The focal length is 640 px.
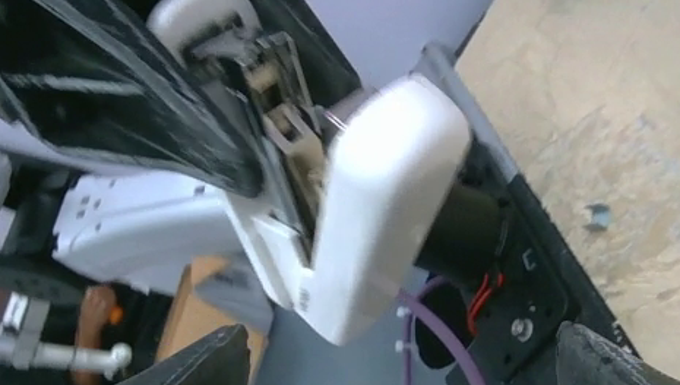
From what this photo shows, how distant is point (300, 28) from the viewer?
168 millimetres

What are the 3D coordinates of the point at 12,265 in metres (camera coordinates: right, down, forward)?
(-0.222, 0.051, 0.452)

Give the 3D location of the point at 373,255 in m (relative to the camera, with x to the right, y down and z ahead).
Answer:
(0.008, 0.015, 0.149)

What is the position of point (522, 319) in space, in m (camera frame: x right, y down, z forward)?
(0.109, 0.076, 0.365)

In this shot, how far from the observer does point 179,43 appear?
0.523 feet

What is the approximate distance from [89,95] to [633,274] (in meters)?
0.265

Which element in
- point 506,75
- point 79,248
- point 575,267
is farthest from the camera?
point 506,75

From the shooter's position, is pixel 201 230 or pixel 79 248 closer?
pixel 201 230

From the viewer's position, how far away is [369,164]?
12.8 centimetres

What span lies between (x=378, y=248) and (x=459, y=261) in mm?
264

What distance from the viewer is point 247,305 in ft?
2.496

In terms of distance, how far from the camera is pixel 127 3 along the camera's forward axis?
0.165m

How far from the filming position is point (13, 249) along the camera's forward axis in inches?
18.07

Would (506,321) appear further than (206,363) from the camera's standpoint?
Yes

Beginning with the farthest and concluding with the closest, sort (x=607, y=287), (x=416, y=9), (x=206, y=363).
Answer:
(x=416, y=9), (x=607, y=287), (x=206, y=363)

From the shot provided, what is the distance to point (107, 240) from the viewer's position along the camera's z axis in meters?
0.437

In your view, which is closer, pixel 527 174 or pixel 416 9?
pixel 527 174

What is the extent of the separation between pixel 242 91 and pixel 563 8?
0.376m

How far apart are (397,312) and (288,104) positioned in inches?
14.50

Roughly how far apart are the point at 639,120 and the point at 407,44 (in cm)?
34.4

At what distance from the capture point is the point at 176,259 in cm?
45.0

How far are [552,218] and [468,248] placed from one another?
0.185 ft

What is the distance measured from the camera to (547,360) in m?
0.340
